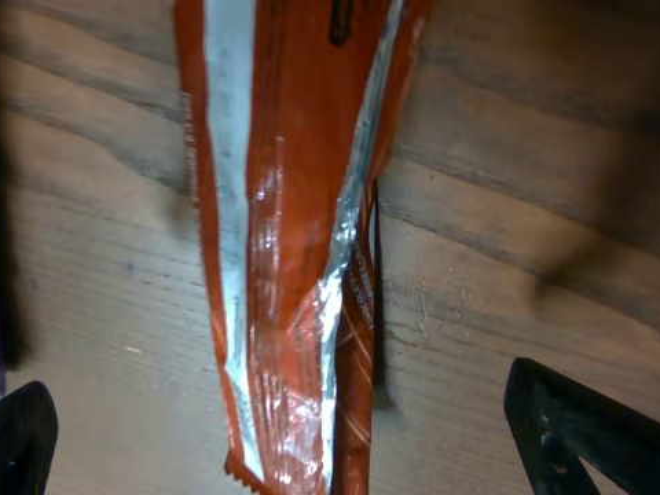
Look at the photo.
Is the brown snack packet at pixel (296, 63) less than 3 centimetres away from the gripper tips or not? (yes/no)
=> No.
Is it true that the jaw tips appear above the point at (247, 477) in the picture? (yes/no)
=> Yes.
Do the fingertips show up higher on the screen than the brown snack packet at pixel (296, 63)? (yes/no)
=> No.
